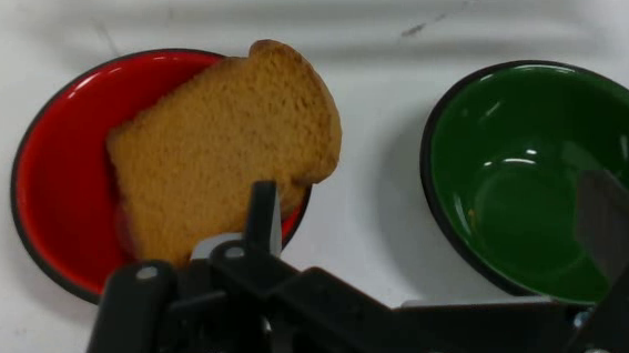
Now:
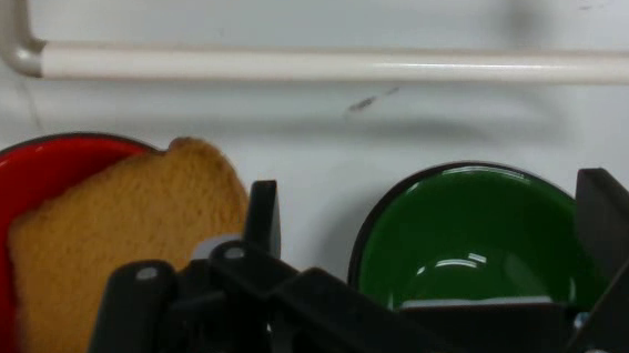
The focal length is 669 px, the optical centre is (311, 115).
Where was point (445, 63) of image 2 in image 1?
out of view
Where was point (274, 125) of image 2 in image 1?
[332, 52]
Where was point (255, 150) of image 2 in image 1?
hidden
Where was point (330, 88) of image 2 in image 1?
[380, 17]
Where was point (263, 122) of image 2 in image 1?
[322, 49]
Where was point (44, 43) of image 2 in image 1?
out of view
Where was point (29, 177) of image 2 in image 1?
[125, 89]
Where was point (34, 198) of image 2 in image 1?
[129, 110]
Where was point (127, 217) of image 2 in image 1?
[216, 115]
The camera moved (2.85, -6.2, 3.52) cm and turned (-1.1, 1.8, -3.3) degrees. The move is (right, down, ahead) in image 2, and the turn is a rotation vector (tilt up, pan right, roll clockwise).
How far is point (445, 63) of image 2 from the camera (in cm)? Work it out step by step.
Match in image 1: out of view, so can't triangulate
Depth by eye ≈ 34.4 cm
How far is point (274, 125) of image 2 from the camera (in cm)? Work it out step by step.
Match in image 1: (332, 52)
Lens distortion: small
Without the rotation = (332, 52) rotated by (1.1, -1.8, 3.3) degrees = (315, 40)
Disparity in y = 40 - 125 = -85 px
Pixels from centre = 40 - 115 = -75 px
Depth = (focal length × move down - pixels from centre × move ahead) / disparity = (669 × (-6.2) - (-75) × 3.52) / (-85) = (-4147.8 - (-264)) / (-85) = -3883.8 / (-85) = 45.7 cm
